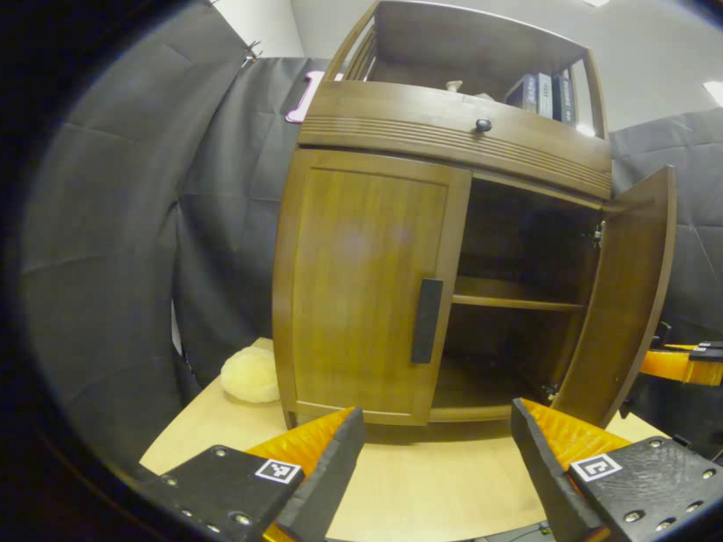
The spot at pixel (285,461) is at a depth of 7.9 centimetres.
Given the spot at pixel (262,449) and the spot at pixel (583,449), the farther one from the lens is the spot at pixel (262,449).
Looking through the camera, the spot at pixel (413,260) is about 33.3 centimetres away.
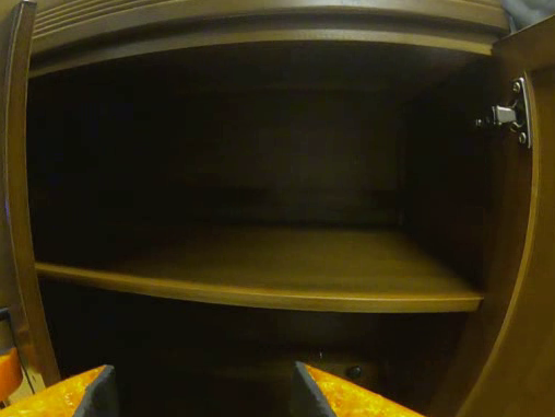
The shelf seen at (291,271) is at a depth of 32.0 centimetres.
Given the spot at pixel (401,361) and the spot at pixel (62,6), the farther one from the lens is the spot at pixel (401,361).
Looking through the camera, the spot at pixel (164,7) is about 21.8 centimetres away.
